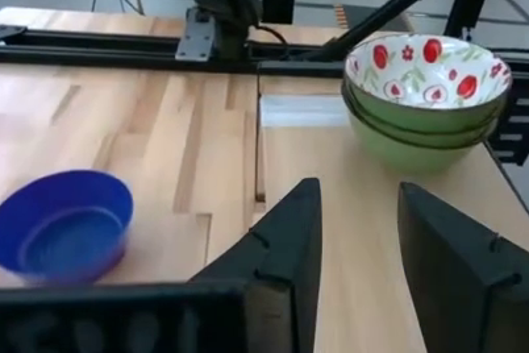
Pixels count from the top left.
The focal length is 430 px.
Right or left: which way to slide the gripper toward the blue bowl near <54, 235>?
left
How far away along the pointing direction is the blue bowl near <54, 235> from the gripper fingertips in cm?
25.9 cm
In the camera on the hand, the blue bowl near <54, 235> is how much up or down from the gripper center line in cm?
down: 18.9 cm
